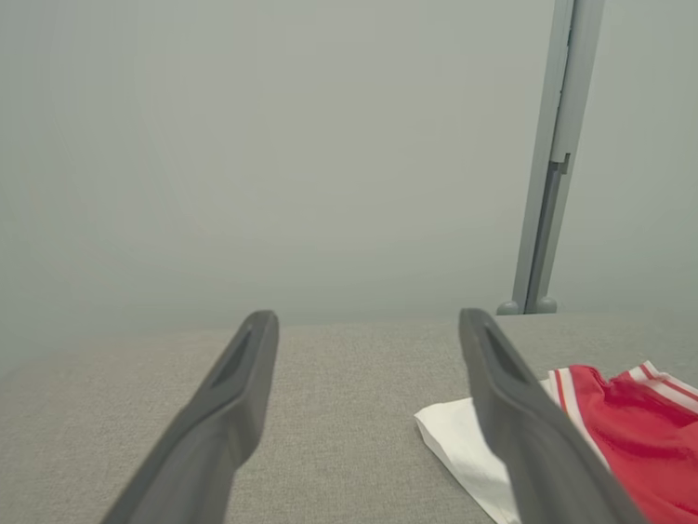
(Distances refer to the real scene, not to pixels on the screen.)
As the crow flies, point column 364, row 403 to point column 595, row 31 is 65.9 cm.
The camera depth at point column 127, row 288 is 73.8 cm.
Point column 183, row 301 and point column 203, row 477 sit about 73.3 cm from each other.
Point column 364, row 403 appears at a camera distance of 35.7 cm.
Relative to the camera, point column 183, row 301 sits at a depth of 75.5 cm.
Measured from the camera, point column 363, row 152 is 70.1 cm away.
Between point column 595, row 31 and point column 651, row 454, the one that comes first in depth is point column 651, row 454.
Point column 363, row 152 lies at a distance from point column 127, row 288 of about 42.9 cm.
